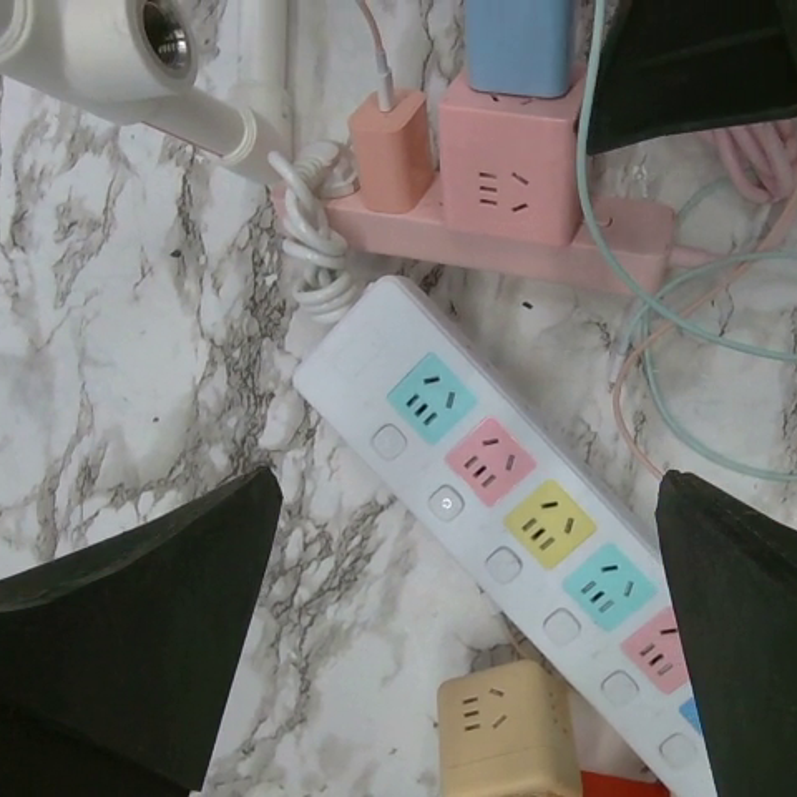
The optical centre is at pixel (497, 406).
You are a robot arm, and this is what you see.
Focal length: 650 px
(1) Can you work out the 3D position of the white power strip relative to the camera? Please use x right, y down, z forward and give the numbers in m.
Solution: (0.024, 0.066, 0.320)
